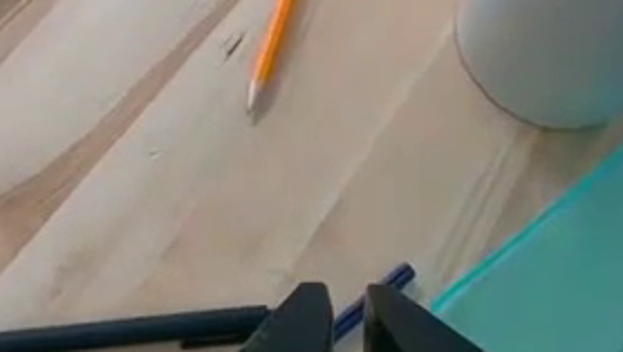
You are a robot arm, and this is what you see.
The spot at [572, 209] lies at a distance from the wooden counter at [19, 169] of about 0.235 meters.
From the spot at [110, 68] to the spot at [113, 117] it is 0.023 meters.
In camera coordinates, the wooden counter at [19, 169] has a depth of 0.276 meters.
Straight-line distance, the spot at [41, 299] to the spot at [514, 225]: 0.196 meters.
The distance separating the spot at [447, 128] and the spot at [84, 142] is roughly 0.156 meters.
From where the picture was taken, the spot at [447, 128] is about 0.326 meters away.
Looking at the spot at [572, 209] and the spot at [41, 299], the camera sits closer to the spot at [41, 299].
